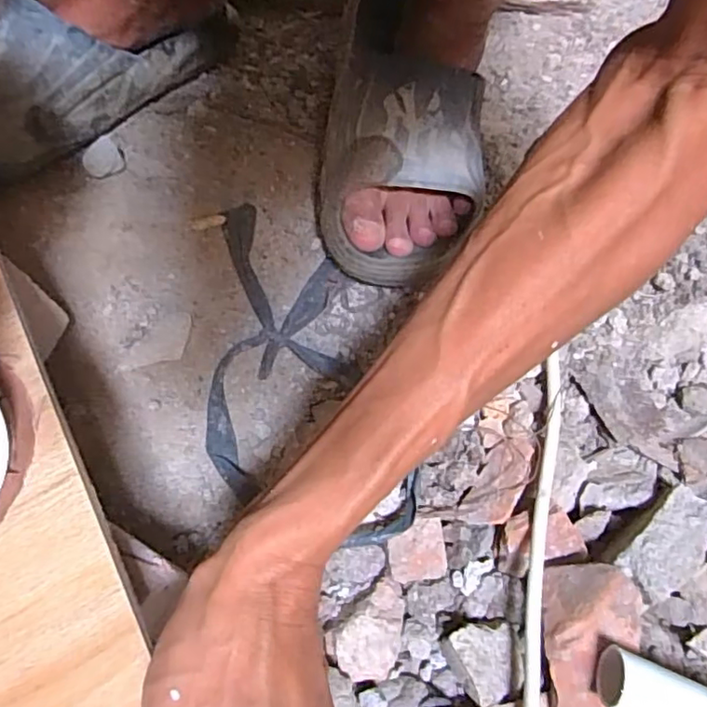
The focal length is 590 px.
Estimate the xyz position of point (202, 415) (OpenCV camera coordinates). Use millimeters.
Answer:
(-101, 43, 401)

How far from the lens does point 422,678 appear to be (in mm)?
340

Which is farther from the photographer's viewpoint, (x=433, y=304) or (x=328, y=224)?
(x=328, y=224)

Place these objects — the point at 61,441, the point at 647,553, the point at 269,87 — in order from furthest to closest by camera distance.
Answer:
the point at 269,87 → the point at 647,553 → the point at 61,441

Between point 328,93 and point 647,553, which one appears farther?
point 328,93

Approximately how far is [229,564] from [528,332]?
0.478ft

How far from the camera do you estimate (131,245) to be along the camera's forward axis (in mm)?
452

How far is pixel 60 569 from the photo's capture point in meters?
0.244

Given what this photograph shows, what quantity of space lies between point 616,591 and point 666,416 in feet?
0.478

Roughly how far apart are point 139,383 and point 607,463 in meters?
0.323

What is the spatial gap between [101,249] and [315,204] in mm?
164

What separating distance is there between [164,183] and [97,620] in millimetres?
355

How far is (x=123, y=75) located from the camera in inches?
19.92

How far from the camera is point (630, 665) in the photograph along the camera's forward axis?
289 mm

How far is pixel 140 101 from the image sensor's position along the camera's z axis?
0.523 m

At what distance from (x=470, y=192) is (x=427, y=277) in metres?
0.070

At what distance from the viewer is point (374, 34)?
1.593 ft

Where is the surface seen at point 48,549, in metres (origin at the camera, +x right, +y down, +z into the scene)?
(-0.128, 0.083, 0.249)

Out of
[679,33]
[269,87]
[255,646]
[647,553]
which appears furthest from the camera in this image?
[269,87]

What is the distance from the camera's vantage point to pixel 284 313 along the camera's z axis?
1.439 ft

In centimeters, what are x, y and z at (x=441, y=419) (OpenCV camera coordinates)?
(3.5, 2.7, 23.0)

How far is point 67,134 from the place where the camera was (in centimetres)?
48.6

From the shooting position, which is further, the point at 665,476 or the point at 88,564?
the point at 665,476
